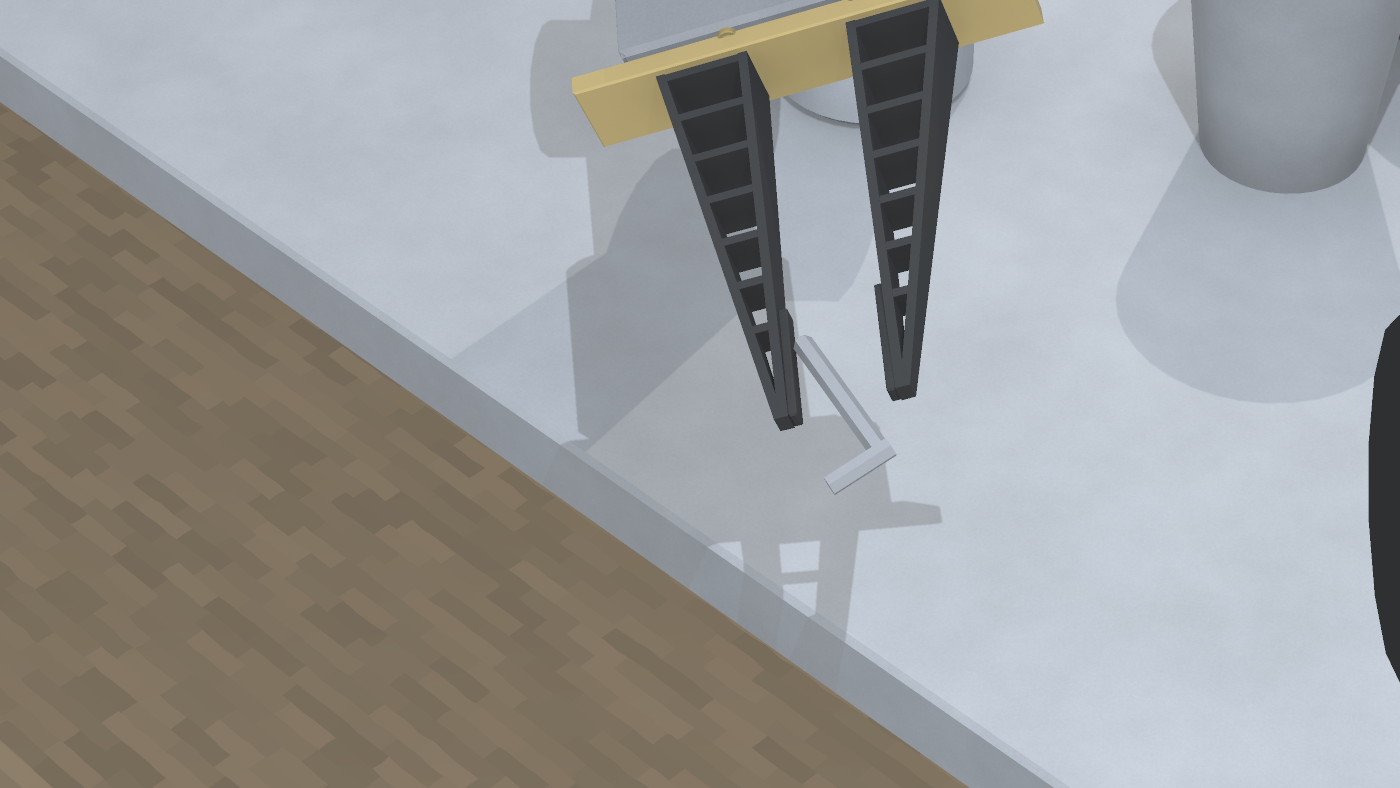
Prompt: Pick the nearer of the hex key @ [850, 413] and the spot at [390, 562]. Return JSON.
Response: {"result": "hex key @ [850, 413]"}

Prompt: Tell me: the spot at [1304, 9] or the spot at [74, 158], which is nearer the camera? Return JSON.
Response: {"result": "spot at [1304, 9]"}

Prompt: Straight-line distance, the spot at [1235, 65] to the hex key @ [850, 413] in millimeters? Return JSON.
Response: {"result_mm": 406}

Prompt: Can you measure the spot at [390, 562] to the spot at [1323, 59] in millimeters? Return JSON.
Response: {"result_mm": 997}

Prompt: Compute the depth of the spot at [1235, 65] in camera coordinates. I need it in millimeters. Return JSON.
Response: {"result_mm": 1090}

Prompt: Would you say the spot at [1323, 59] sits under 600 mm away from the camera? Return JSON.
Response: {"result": false}

